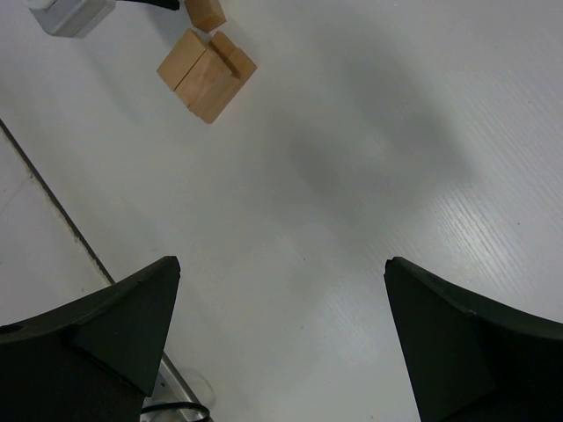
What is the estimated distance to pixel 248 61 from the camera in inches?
12.77

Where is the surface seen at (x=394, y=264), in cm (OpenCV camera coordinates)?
(4.3, 2.0, 13.9)

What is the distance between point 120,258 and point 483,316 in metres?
0.441

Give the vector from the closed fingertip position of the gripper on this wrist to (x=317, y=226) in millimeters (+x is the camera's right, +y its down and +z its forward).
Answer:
(32, -11, 197)

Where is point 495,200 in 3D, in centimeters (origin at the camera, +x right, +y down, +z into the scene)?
(17.6, -1.3, 29.0)

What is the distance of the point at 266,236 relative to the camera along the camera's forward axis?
36.6 cm

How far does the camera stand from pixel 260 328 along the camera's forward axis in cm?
39.0

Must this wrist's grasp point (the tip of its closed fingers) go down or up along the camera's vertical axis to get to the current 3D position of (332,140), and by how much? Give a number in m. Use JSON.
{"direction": "up", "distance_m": 0.092}

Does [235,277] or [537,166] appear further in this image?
[235,277]

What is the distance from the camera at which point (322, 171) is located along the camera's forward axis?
33.3 cm

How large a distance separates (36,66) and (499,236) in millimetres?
544

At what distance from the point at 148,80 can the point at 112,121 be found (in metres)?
0.070

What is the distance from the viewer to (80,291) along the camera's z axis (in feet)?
1.528

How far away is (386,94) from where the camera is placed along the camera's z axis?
0.990 feet

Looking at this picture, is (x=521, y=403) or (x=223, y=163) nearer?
(x=521, y=403)

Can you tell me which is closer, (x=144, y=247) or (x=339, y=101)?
(x=339, y=101)

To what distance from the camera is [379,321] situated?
34.3 centimetres

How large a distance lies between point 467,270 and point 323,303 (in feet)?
0.463

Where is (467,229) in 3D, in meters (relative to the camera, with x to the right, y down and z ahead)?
(0.157, 0.012, 0.301)

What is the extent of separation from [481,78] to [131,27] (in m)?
0.350

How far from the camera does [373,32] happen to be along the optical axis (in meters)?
0.295

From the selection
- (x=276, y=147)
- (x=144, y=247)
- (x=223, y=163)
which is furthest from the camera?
(x=144, y=247)

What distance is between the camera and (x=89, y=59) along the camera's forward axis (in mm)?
394

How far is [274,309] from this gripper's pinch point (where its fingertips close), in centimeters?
24.4

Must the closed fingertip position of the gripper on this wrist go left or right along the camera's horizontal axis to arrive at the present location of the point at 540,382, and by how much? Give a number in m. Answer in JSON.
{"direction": "right", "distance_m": 0.047}

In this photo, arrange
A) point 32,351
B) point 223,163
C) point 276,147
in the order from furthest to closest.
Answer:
point 223,163 → point 276,147 → point 32,351

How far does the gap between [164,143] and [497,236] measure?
34.4cm
